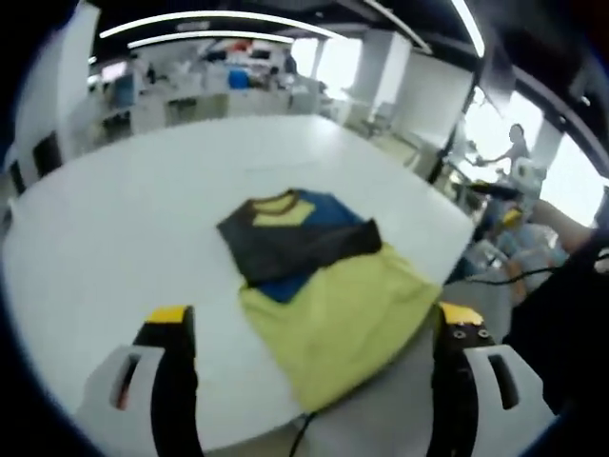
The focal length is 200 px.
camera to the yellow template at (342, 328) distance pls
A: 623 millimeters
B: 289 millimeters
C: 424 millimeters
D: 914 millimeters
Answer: B
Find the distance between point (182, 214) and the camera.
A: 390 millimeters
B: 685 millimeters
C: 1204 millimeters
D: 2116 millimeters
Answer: A
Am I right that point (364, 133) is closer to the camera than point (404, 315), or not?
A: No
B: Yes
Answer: A
